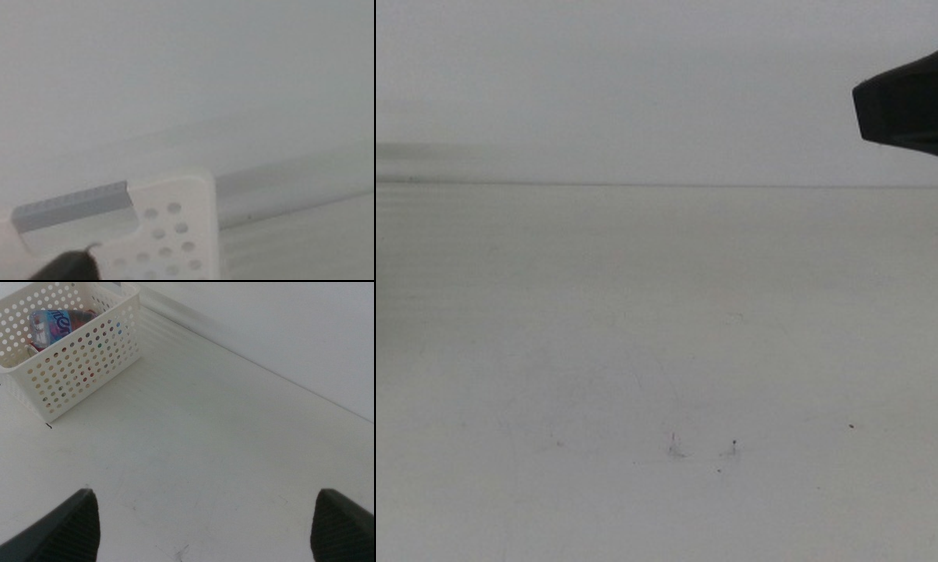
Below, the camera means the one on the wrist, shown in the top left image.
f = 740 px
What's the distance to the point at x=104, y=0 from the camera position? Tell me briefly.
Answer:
Close to 52 cm.
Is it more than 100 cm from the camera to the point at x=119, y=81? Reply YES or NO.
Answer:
NO
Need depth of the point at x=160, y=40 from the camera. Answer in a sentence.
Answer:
Its depth is about 53 cm.
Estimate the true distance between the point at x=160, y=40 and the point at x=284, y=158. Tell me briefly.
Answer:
Approximately 14 cm.
